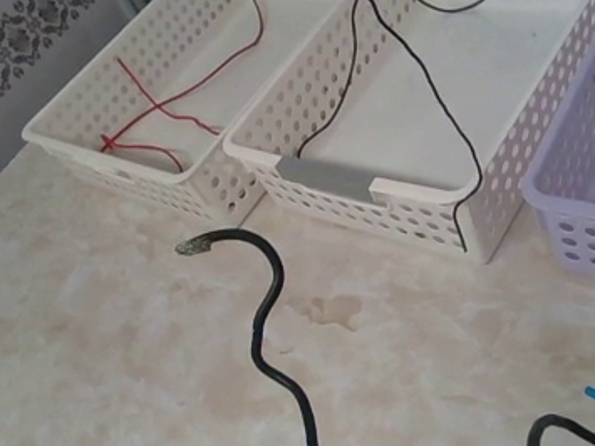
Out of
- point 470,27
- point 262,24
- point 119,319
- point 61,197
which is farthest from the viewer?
point 262,24

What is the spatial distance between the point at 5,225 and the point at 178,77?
24.8cm

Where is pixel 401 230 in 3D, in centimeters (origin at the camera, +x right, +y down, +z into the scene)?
(7.2, 0.5, 45.7)

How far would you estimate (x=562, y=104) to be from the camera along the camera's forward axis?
1.274 feet

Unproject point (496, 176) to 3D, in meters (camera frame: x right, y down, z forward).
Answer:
(0.121, -0.028, 0.398)

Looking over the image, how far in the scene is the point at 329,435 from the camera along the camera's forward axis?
1.323 feet

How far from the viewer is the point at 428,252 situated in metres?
0.46

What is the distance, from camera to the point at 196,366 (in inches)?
18.90

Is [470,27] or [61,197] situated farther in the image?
[61,197]

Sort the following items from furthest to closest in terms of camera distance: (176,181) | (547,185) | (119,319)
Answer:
(119,319)
(176,181)
(547,185)

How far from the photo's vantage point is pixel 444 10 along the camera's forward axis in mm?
635

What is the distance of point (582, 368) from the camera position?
0.37 metres

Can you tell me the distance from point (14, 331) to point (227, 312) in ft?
0.72

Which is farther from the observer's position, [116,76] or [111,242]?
[116,76]

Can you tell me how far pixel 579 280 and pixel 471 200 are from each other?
9.0cm

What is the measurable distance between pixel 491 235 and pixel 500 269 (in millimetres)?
24

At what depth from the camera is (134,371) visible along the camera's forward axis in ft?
1.64

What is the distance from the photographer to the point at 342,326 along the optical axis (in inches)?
17.82

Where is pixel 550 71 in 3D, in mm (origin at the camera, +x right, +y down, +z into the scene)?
(161, -96, 417)

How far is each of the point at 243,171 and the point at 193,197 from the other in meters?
0.05

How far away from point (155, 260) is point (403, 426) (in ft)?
0.92

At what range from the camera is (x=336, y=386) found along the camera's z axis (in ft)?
1.39
